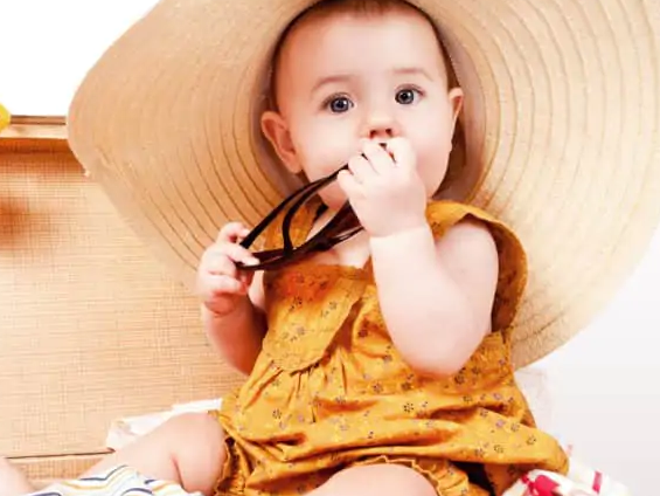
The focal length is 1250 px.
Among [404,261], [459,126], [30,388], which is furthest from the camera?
[30,388]

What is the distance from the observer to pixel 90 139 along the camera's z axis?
1222 mm

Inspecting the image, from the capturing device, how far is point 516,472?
44.3 inches

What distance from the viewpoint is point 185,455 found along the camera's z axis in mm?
1207

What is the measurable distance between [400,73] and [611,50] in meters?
0.19

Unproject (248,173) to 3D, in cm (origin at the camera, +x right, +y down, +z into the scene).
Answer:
(-9, -8, 131)

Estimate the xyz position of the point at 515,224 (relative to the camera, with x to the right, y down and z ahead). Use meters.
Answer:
(0.18, -0.02, 1.25)

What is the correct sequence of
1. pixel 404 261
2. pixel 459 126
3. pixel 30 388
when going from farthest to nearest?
1. pixel 30 388
2. pixel 459 126
3. pixel 404 261

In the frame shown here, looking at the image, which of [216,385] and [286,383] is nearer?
[286,383]

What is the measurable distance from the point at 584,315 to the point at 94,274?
638 mm

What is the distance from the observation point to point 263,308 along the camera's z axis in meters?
1.30

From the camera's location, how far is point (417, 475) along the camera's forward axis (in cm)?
107

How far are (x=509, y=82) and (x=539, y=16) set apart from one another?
0.25 ft

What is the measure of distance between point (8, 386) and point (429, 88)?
66 centimetres

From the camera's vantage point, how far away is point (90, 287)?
61.4 inches

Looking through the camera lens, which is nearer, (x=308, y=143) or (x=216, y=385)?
(x=308, y=143)

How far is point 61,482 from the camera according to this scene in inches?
45.7

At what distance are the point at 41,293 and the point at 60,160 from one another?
0.17 metres

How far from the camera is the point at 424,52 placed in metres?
1.17

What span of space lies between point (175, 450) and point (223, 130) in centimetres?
33

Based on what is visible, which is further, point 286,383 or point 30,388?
point 30,388

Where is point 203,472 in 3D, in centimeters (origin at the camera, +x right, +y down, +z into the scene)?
(-12, 22, 121)

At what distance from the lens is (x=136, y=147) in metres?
1.26
